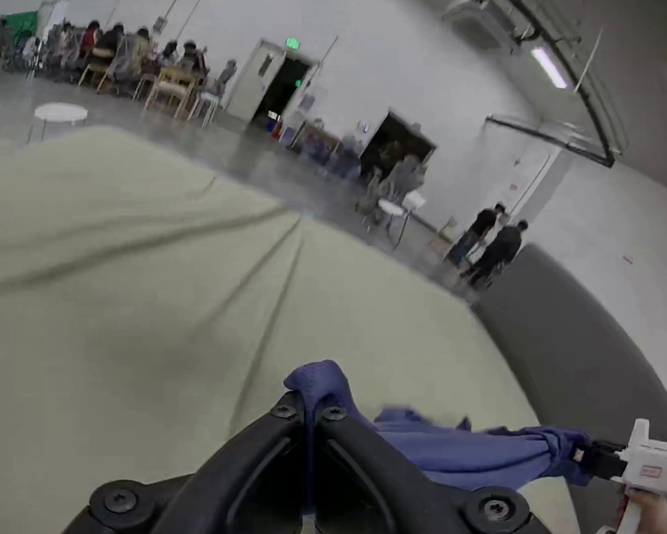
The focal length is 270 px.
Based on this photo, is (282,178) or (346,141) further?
(346,141)

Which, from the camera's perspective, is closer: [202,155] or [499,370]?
[499,370]

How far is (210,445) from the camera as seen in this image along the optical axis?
9.29 inches

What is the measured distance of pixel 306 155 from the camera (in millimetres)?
5687

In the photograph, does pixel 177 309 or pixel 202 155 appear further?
pixel 202 155

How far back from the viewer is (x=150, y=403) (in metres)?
0.23

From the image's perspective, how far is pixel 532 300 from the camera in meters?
1.06

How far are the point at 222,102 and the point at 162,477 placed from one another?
23.065 ft

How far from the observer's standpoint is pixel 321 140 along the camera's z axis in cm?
564.2

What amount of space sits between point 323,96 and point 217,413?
265.49 inches

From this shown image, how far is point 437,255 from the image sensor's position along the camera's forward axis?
517.0cm

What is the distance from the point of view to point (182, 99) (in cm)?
310.6

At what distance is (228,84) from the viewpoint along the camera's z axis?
5.06 metres

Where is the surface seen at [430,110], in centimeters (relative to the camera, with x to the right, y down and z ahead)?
(253.2, -401.6, 591.0)

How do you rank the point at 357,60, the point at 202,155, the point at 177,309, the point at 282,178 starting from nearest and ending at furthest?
1. the point at 177,309
2. the point at 202,155
3. the point at 282,178
4. the point at 357,60

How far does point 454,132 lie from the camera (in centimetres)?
625.0

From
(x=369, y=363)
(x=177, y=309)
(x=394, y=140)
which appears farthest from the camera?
(x=394, y=140)

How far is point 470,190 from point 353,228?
5798mm

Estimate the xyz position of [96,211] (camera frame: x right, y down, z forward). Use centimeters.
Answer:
(-46.9, -11.7, 38.8)

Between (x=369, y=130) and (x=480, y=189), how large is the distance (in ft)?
12.55

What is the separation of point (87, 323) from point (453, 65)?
26.362ft

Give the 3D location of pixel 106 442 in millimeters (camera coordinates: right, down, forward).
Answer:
(-227, 177, 163)

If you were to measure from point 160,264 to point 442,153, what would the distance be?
7626 millimetres
